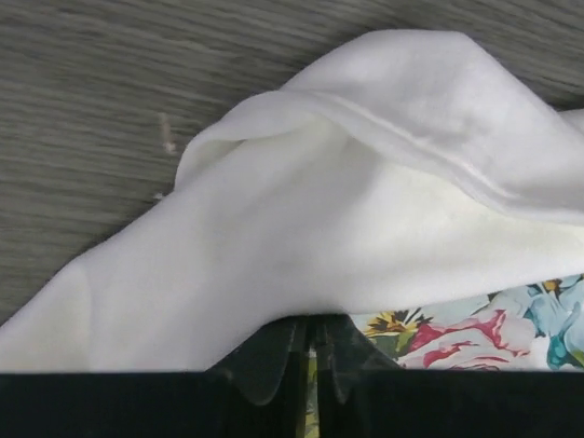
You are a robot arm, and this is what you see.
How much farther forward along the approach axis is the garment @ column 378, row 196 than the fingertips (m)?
I'd say 0.012 m.
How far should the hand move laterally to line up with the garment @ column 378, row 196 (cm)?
Roughly 2.0 cm right for the garment @ column 378, row 196.
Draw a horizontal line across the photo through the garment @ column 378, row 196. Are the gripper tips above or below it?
In the photo, the gripper tips are below the garment @ column 378, row 196.
